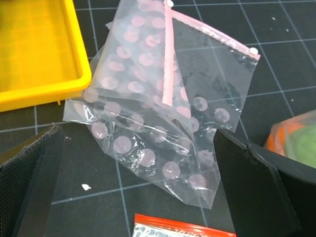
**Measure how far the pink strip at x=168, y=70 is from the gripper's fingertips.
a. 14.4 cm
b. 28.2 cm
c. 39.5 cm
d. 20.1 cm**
b. 28.2 cm

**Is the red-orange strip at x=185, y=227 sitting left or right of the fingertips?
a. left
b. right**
b. right

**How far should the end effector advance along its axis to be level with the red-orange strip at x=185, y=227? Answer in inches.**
0.4 in

